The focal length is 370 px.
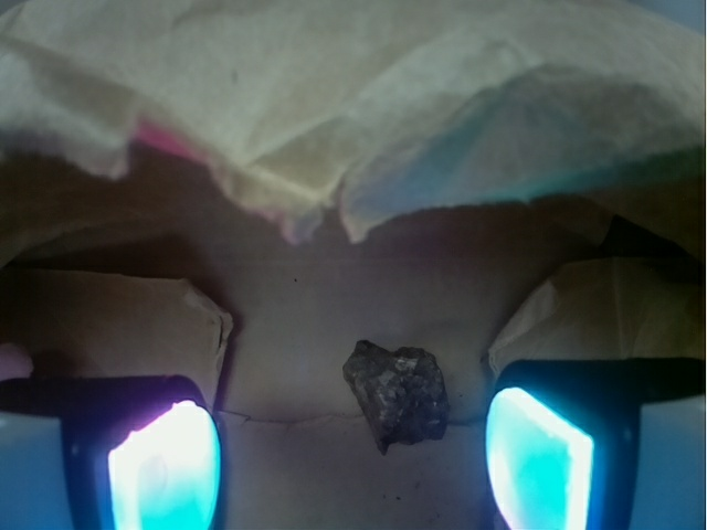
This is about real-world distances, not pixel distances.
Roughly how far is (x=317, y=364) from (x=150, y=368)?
6.5cm

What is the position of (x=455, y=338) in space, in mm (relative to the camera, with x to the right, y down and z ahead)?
(45, 26, 137)

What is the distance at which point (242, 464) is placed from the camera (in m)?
0.134

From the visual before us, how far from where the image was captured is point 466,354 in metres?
0.136

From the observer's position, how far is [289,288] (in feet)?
0.479

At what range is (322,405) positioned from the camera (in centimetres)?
13.7

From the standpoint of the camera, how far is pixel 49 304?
14.2cm

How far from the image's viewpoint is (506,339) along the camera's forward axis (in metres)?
0.133

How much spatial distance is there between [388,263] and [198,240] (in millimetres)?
78

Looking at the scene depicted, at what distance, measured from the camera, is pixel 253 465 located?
0.134 m

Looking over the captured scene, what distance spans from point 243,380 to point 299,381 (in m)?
0.022

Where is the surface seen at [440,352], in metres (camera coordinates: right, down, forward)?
(0.039, 0.031, 0.136)

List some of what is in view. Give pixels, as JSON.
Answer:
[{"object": "rock", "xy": [398, 391]}]

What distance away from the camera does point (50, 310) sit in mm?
141

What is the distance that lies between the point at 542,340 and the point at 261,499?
120 mm
